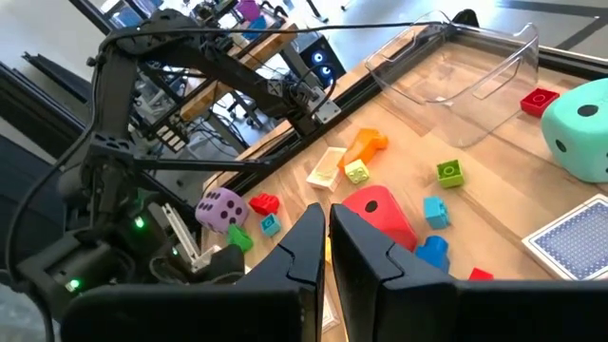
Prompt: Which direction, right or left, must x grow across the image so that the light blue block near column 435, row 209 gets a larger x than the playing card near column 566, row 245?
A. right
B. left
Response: B.

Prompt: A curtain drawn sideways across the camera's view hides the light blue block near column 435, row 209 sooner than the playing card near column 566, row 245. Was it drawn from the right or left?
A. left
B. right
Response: A.

